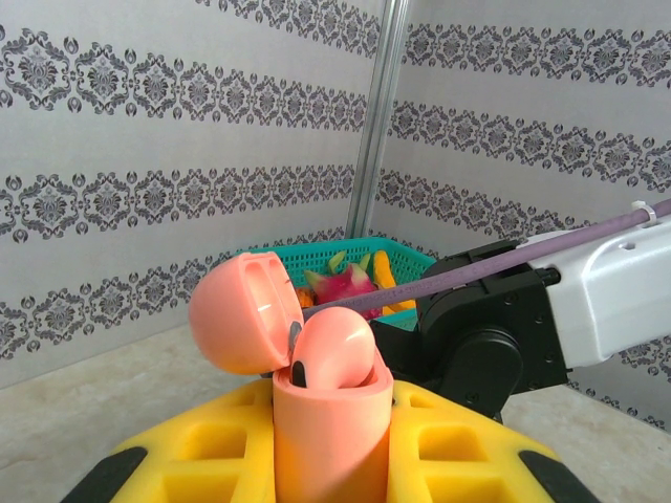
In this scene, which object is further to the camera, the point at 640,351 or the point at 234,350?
the point at 640,351

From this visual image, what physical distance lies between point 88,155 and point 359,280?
1.255 feet

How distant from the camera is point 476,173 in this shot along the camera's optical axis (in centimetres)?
73.1

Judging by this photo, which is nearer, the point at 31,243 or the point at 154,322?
the point at 31,243

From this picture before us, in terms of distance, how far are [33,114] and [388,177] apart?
0.607 metres

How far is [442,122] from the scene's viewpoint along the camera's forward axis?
2.470 feet

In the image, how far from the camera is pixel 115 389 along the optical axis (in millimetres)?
481

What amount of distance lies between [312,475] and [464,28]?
795 mm

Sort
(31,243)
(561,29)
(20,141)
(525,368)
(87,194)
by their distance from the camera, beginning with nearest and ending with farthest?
(525,368), (20,141), (31,243), (87,194), (561,29)

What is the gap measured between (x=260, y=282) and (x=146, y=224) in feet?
1.662

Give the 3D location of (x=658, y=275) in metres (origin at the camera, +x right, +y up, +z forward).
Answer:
(0.150, -0.009, 0.185)

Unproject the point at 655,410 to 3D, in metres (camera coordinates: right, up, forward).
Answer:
(0.504, -0.239, 0.628)

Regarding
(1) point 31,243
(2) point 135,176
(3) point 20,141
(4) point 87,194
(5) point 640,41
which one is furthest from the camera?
(5) point 640,41

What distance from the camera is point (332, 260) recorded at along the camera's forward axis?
755 millimetres

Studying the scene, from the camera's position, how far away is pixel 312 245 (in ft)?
2.409

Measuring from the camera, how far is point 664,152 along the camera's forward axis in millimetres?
566

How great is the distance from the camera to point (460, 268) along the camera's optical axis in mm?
210

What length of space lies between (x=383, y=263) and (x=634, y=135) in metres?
0.426

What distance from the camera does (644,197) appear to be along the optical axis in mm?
589

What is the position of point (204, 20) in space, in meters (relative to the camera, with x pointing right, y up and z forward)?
(-0.151, 0.288, 0.501)

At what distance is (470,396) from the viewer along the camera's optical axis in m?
0.195

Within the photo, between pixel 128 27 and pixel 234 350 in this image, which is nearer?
pixel 234 350

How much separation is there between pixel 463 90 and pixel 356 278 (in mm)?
389
